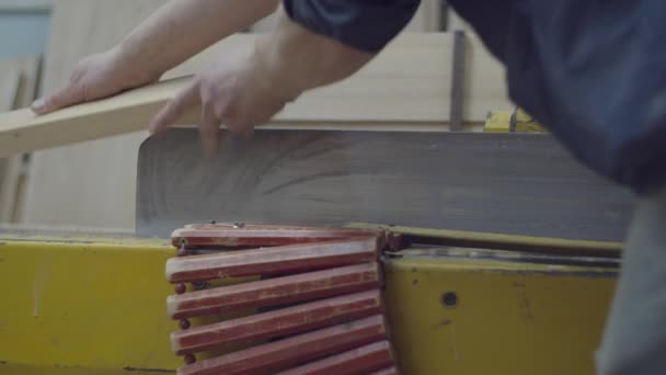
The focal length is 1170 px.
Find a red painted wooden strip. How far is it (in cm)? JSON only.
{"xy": [278, 321], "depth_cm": 137.5}
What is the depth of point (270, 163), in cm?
158.3
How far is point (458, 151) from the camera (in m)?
1.520
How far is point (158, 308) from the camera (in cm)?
146.5
